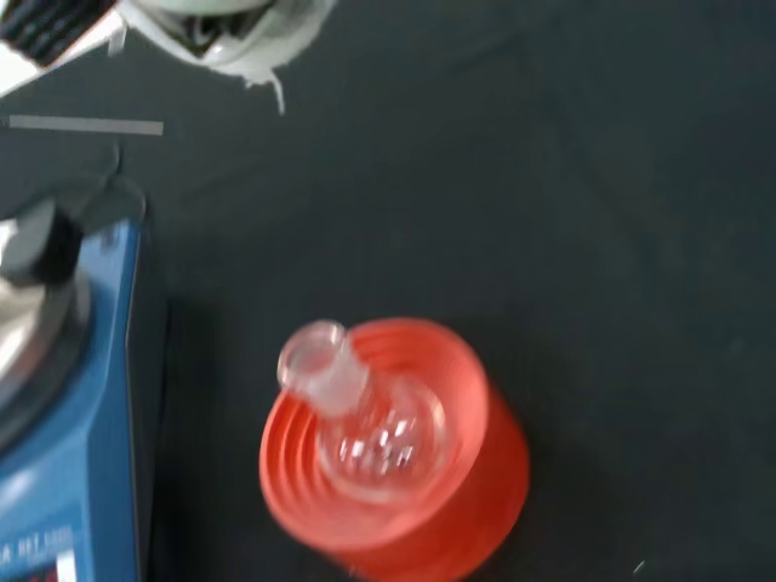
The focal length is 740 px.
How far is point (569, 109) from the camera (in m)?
0.416
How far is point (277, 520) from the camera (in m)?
0.325
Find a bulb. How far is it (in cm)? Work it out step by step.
Location: (381, 418)
Endpoints: (324, 321), (410, 495)
Apparent size = sqrt((410 - 324)**2 + (495 - 321)**2) = 194 px
Real size ~ 7.0 cm
Depth = focal length * real size / apparent size = 740 * 7.0 / 194 = 26.7 cm
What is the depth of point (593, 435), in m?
0.292
